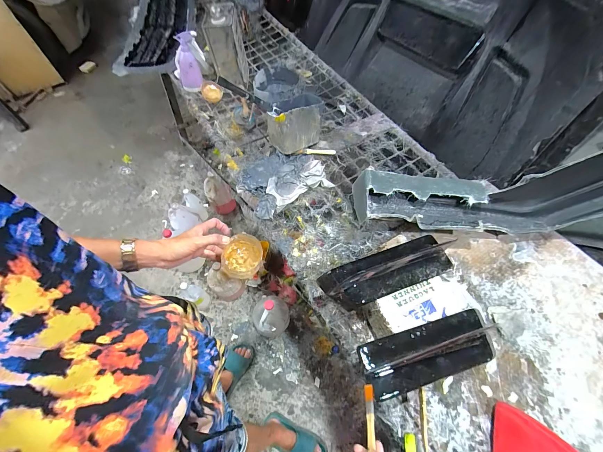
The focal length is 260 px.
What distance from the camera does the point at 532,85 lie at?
111.5 cm

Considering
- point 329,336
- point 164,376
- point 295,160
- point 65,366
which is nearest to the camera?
point 65,366

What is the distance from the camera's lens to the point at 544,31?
1038mm

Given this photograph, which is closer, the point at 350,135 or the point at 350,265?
the point at 350,265

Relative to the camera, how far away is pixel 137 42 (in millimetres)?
1162

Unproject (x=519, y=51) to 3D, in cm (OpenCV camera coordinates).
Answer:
(92.3, -73.8, 112.1)

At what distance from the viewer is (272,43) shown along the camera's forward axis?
4.087ft

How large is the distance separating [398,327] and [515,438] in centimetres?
26.2

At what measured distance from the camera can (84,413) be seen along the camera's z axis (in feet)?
0.703

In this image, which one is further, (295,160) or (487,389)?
(295,160)

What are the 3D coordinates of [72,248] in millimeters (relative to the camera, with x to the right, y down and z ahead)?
(-283, 28, 327)

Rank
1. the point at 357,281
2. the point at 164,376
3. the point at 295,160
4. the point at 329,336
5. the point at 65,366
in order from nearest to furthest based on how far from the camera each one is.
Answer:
the point at 65,366, the point at 164,376, the point at 357,281, the point at 295,160, the point at 329,336

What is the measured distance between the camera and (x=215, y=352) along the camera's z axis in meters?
0.582

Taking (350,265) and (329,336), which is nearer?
(350,265)

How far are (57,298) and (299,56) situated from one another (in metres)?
1.267

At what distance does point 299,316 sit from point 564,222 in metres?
1.037

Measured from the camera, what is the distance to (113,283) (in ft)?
1.187

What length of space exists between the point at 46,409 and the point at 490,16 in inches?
68.73

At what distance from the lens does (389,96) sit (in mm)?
1572

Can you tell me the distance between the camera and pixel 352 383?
1185 mm

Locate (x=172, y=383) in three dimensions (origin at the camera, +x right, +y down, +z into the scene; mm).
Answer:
(-163, 199, 334)

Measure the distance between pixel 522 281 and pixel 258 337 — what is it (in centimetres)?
104.5

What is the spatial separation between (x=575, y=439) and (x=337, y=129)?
0.969m
